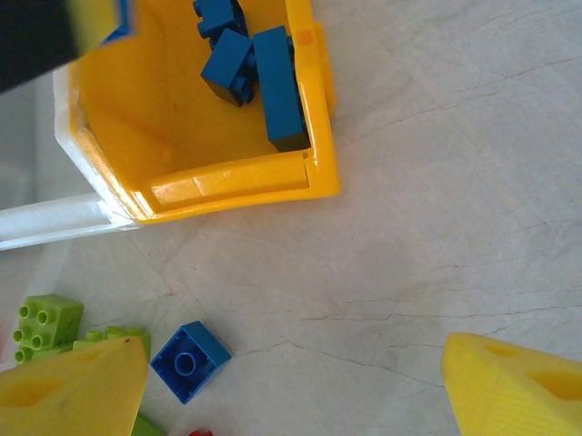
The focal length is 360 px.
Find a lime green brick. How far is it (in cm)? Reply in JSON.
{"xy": [41, 320], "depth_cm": 23.3}
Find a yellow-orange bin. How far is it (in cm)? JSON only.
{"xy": [237, 186], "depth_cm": 19.1}
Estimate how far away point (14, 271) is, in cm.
27.1
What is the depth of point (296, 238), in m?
0.218
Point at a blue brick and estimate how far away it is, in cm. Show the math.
Pixel: (189, 361)
Endpoints: (168, 341), (208, 379)
Size in pixels = √((208 - 168)² + (379 - 341)²) = 55 px
Real size ≈ 3.2 cm
Distance from the camera = focal length · real size / size in pixels = 360 · 3.2 / 55 = 20.9 cm
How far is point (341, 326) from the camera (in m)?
0.206
